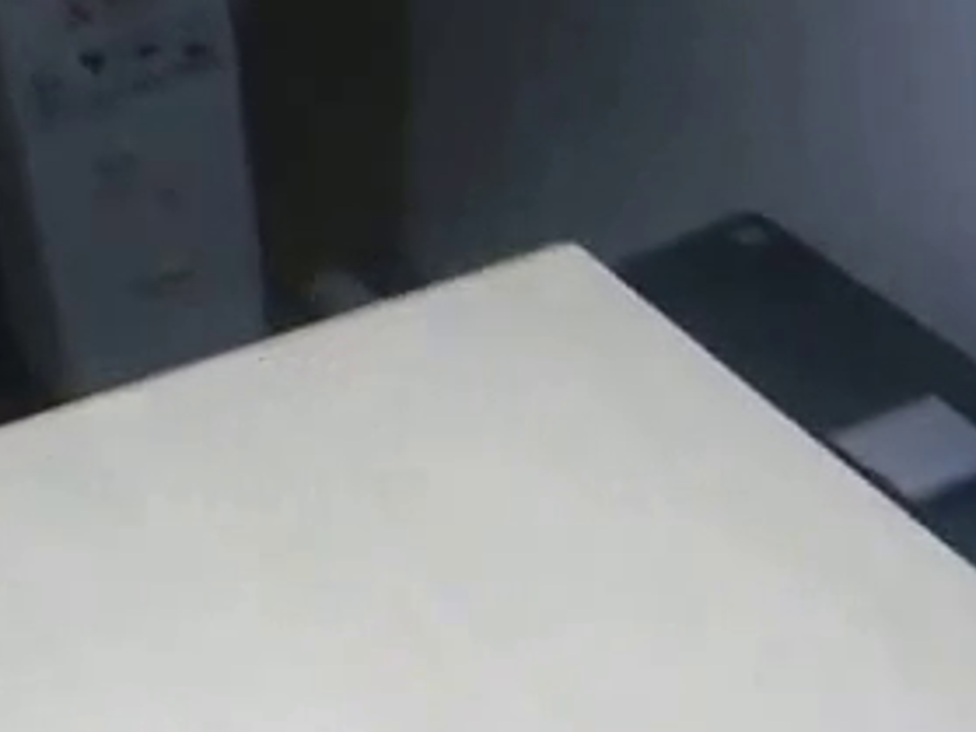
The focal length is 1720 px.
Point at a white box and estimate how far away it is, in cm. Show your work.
Pixel: (103, 99)
Endpoints: (1, 126), (239, 88)
Size in pixels = √((239 − 1)² + (126 − 88)²) = 241 px
True size ≈ 21.9 cm
Distance from the camera = focal length × true size / size in pixels = 1720 × 21.9 / 241 = 156.3 cm
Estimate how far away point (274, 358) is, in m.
0.804
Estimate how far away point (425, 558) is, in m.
0.694
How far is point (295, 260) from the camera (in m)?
1.893
